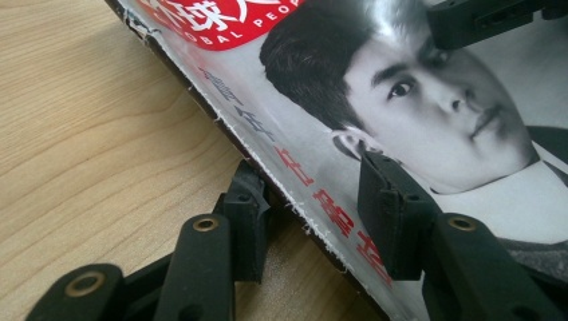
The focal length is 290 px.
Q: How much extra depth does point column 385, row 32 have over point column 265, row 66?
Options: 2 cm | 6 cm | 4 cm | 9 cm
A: 2 cm
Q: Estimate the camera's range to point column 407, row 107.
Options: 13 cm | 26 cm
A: 13 cm
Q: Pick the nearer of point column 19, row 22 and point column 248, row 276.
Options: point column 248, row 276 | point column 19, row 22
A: point column 248, row 276
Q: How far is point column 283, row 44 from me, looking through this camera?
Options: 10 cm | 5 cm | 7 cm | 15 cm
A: 15 cm
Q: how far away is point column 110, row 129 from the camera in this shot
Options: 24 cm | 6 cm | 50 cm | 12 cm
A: 12 cm
